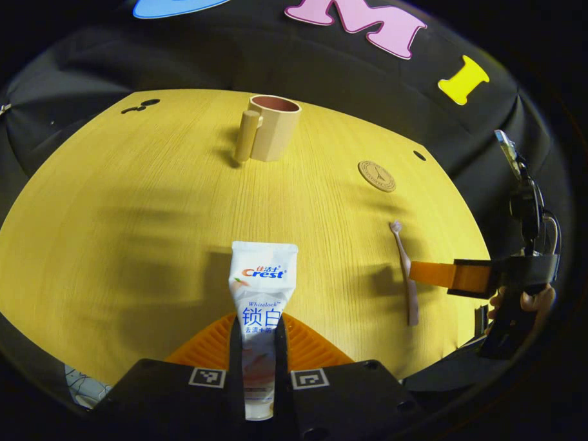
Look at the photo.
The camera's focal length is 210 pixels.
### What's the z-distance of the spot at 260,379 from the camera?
89 millimeters

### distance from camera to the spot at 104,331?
101 millimeters

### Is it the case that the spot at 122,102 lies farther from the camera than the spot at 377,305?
yes

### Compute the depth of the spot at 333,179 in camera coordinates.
326 millimeters

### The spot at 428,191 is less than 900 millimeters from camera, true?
yes

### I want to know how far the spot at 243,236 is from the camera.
214 millimeters

